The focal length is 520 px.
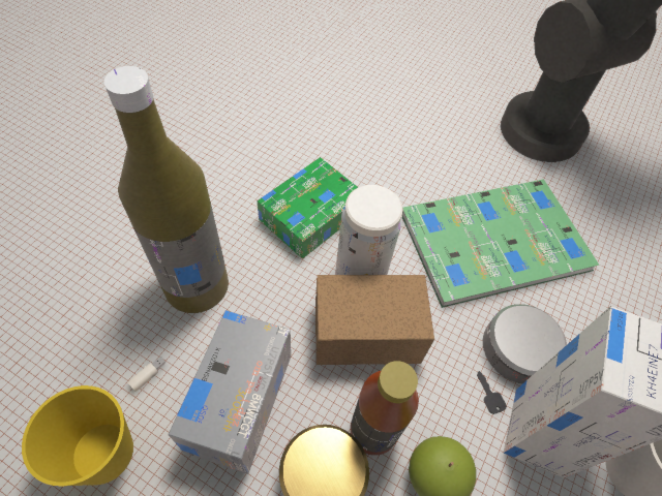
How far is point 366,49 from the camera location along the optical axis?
882mm

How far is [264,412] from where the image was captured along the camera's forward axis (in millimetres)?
498

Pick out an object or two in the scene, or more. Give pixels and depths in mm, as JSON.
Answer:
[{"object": "cup", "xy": [78, 438], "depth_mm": 510}, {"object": "box", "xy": [306, 207], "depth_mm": 639}]

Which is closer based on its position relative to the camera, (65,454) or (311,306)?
(65,454)

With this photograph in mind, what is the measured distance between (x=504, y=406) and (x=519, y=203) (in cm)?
27.8

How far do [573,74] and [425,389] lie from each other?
0.419 metres

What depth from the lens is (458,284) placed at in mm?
620

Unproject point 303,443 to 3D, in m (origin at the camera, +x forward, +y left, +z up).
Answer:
(0.493, 0.026, -0.187)

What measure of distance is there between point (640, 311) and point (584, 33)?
1.110 feet

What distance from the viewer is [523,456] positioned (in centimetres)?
51.5

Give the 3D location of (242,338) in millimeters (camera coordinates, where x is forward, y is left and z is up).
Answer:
(505, 87, -89)

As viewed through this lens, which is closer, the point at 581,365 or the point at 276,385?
the point at 581,365

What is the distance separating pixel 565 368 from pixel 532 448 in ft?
0.332

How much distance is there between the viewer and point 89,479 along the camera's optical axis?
435mm

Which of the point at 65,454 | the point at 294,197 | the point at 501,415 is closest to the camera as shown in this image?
the point at 65,454

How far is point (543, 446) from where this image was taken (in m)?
0.477

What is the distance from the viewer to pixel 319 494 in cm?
46.9

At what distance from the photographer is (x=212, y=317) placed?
0.596 m
